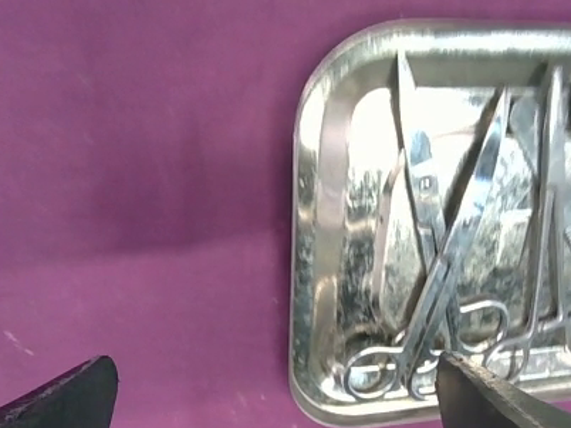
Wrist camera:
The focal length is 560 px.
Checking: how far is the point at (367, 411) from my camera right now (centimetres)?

24.1 cm.

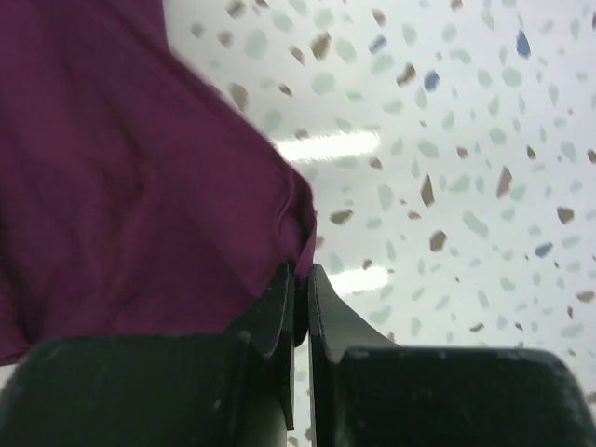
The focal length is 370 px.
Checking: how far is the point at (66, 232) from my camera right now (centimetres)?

25.1 cm.

